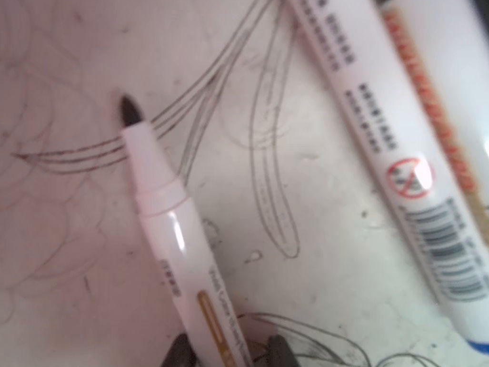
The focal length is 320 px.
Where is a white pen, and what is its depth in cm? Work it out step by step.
Location: (169, 218)
Opposite edges: (170, 290), (218, 271)
Size in pixels = √((218 − 170)² + (290 − 271)²) = 52 px
Real size ≈ 1.2 cm
Depth = focal length × real size ÷ size in pixels = 320 × 1.2 ÷ 52 = 7.4 cm
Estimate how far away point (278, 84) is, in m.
0.075
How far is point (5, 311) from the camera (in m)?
0.099
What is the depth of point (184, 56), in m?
0.076
